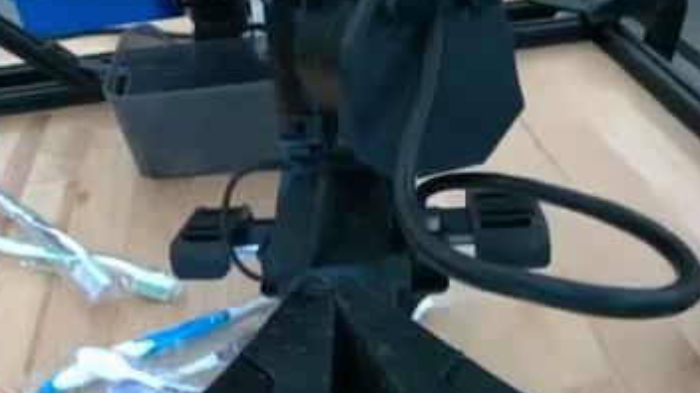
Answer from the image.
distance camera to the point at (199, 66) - 58.1 centimeters
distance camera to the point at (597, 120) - 55.4 centimeters
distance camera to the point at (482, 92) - 22.2 centimeters
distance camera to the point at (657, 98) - 57.6 centimeters
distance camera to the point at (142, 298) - 40.7 centimeters
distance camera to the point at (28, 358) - 36.9 centimeters
